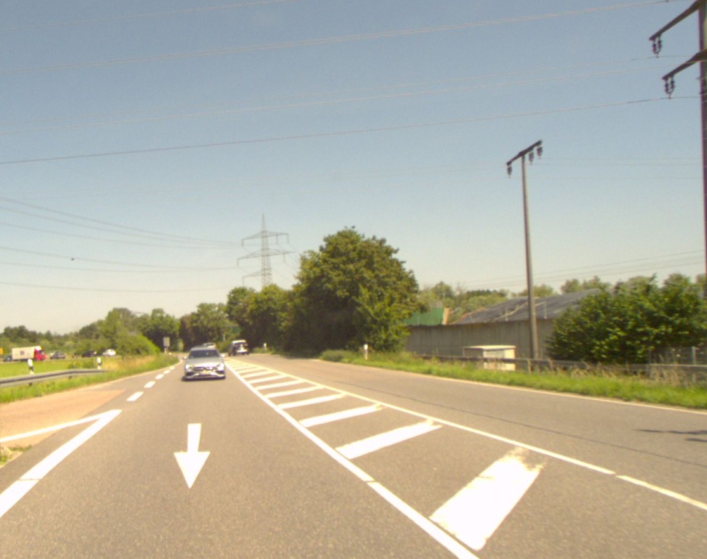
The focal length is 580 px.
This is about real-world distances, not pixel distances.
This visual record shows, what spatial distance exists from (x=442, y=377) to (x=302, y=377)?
5.54 metres

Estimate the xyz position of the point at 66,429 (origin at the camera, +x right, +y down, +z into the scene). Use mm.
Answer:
(-5845, 3037, 10586)

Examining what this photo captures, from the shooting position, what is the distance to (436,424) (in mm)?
11343

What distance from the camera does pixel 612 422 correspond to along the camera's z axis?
11.6m

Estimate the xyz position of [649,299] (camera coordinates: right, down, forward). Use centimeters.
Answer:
(1104, 101, 2741)

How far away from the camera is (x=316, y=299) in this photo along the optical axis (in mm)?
43682

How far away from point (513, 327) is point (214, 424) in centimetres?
4053

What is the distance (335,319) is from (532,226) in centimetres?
1326

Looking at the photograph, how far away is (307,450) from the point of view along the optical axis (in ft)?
28.2

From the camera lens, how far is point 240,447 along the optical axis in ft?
28.4

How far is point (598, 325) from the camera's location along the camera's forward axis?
2977 cm

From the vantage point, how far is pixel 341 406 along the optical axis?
47.7 feet

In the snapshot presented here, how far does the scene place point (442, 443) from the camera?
941 centimetres

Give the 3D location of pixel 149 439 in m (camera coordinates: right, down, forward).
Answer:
(-3.56, 2.79, 9.45)

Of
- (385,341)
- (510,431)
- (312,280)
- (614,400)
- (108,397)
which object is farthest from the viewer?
(312,280)

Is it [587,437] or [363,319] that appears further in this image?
[363,319]

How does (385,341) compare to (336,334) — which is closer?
(385,341)

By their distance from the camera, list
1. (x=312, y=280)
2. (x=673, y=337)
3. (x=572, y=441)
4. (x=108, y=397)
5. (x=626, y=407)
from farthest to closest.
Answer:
(x=312, y=280) → (x=673, y=337) → (x=108, y=397) → (x=626, y=407) → (x=572, y=441)

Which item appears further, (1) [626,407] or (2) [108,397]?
(2) [108,397]

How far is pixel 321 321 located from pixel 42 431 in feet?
118

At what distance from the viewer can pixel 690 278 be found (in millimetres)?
27578

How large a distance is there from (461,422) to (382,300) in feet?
87.6

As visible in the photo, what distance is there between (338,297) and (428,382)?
20384mm
